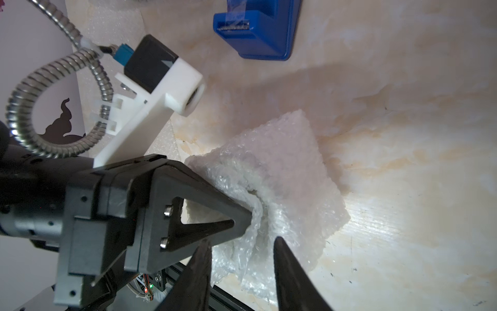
Taken left-right from the claw, the blue tape dispenser at x=256, y=26 is located 9 mm right.
In the pointing direction, the distance still to close between the jaws and the blue tape dispenser at x=256, y=26 is 100 mm.
The gripper-frame vertical offset from the gripper line to the blue tape dispenser at x=256, y=26 comes out to 108 mm up.
